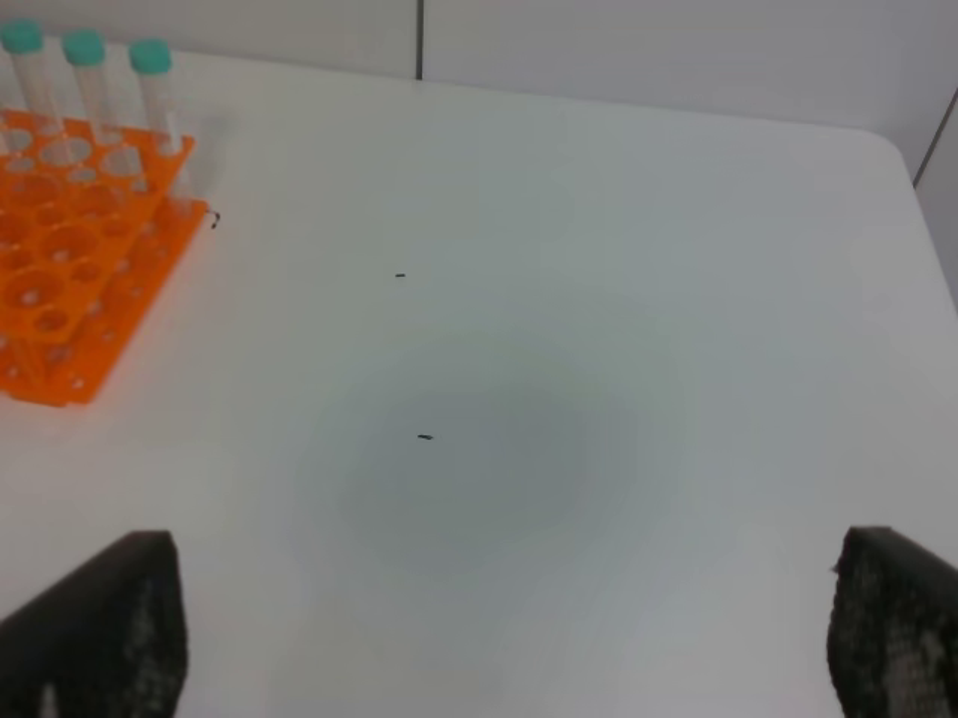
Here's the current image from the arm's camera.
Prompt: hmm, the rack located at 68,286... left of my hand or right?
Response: left

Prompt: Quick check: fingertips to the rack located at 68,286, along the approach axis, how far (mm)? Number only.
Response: 336

